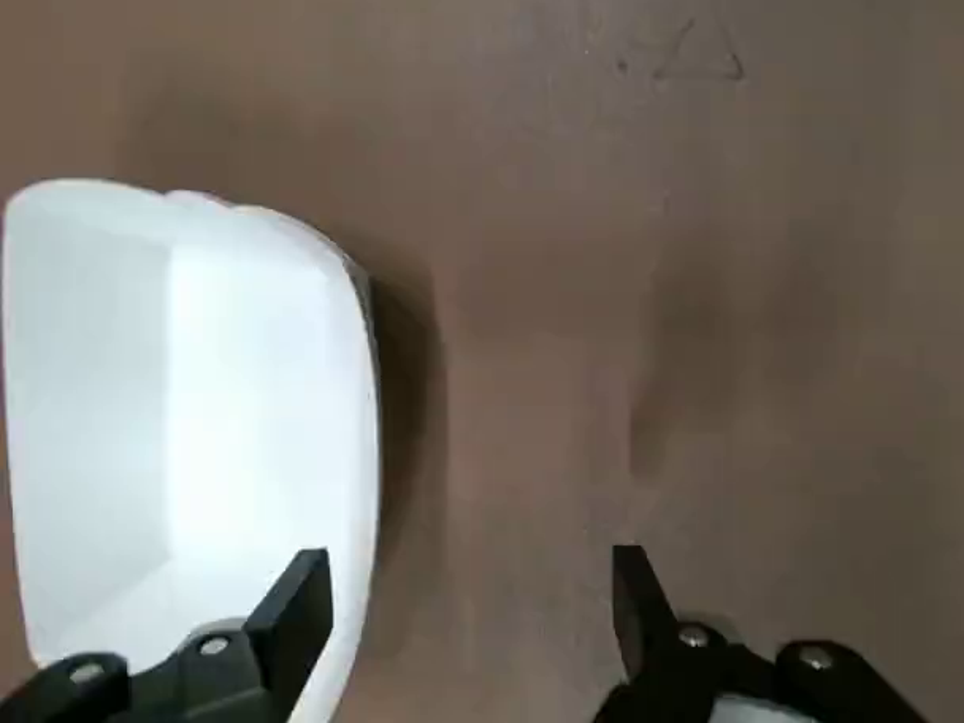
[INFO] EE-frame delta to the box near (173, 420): left 103 mm, then up 24 mm, then forward 50 mm
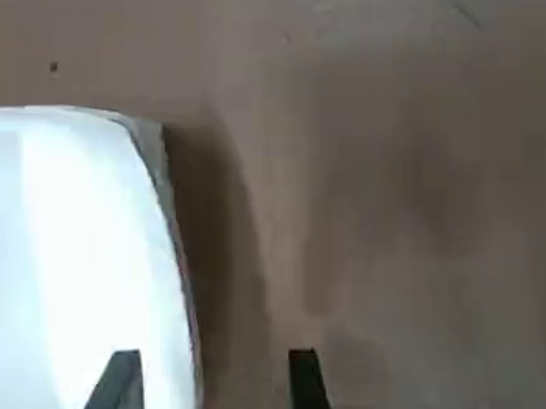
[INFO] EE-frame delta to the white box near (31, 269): left 48 mm, then up 27 mm, then forward 1 mm
